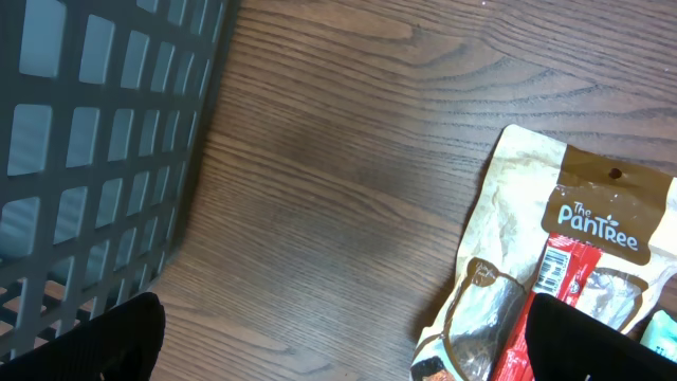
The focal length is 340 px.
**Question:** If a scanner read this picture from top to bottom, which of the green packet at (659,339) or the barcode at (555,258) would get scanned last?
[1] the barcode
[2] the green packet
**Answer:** [2]

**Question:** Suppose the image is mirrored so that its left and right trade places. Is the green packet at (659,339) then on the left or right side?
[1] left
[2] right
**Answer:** [1]

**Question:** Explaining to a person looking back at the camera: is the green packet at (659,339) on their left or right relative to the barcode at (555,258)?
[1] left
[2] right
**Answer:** [1]

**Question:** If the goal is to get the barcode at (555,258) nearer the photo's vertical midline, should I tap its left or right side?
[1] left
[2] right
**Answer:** [2]

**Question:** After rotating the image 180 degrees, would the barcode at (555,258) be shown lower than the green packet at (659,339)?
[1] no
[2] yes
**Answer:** [2]

